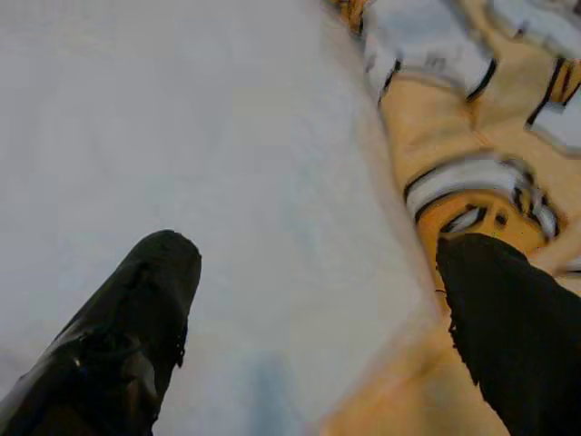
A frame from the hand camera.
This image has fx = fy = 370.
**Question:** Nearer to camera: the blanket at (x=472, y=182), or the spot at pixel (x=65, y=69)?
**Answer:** The blanket at (x=472, y=182), it seems.

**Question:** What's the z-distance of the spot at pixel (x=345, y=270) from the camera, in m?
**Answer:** Looks like 0.234 meters.

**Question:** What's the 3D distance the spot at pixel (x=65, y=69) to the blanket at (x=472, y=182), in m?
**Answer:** Straight line: 0.344 meters.

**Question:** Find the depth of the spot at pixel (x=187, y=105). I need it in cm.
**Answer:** I'd say 31.1 centimeters.

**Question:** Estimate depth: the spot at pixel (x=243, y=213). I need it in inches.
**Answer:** 9.9 inches, roughly.

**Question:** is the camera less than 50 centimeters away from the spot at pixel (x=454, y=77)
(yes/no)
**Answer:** yes

